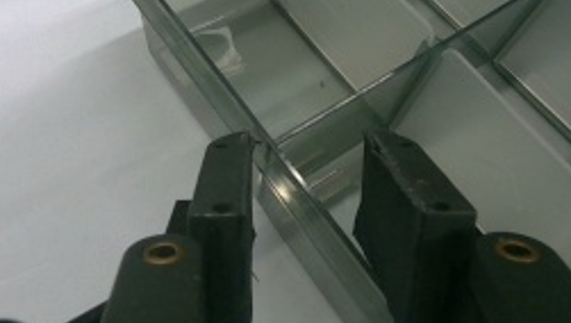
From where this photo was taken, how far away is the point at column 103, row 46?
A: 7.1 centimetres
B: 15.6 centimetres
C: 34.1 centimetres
B
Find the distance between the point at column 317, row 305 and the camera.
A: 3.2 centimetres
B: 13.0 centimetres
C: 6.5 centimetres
B
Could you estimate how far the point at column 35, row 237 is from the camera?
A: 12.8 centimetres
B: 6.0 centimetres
A
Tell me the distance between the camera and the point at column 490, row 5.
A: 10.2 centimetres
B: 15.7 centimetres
B
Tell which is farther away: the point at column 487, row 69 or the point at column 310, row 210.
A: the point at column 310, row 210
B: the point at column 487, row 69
B
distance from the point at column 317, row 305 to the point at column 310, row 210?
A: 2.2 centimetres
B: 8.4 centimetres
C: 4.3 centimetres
C
